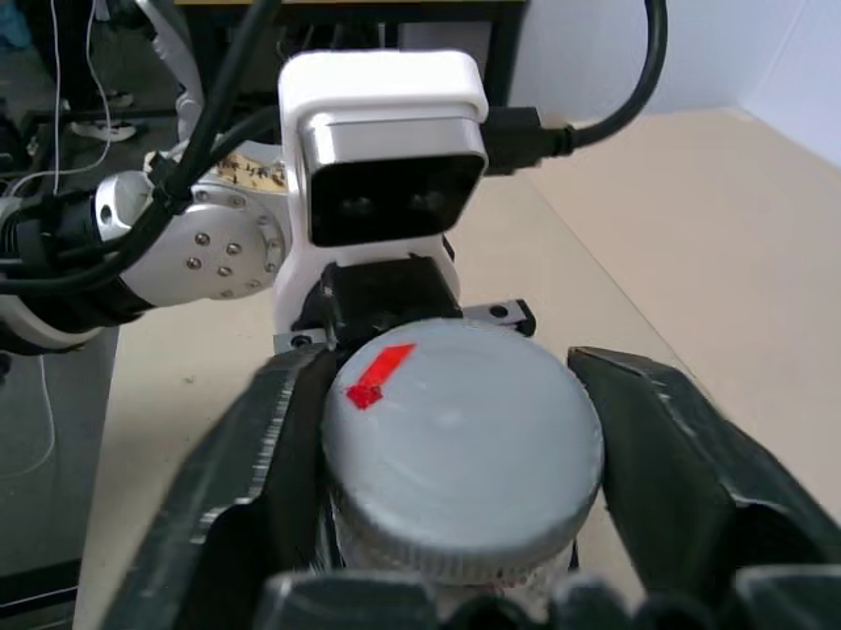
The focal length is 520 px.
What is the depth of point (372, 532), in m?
0.074
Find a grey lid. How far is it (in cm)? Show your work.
Location: (468, 473)
Edges: (328, 405), (592, 496)
Span in the image = √((592 - 328)² + (496 - 405)²) = 279 px
True span ≈ 4.4 cm
Depth = focal length × true span / span in the image = 520 × 4.4 / 279 = 8.2 cm
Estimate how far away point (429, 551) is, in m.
0.071
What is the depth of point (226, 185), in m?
0.200
